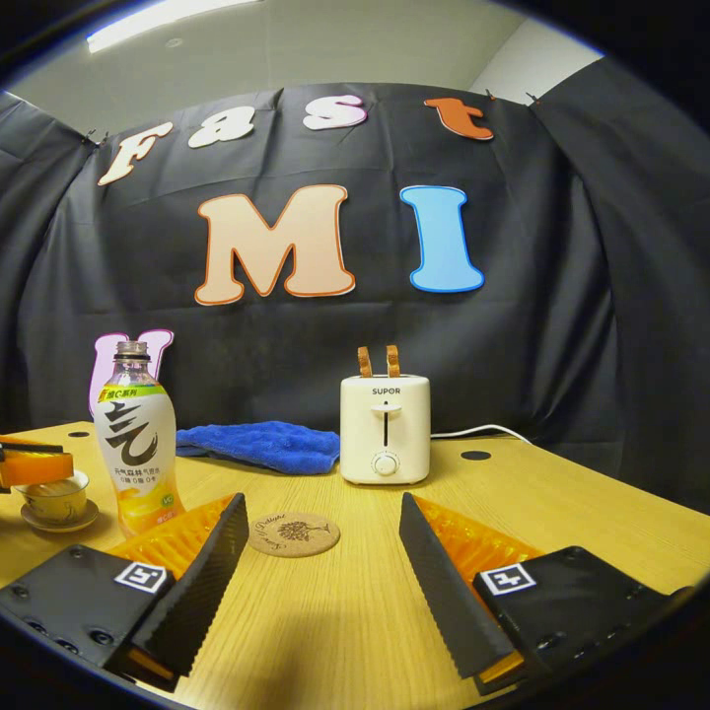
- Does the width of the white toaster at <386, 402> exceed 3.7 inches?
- Yes
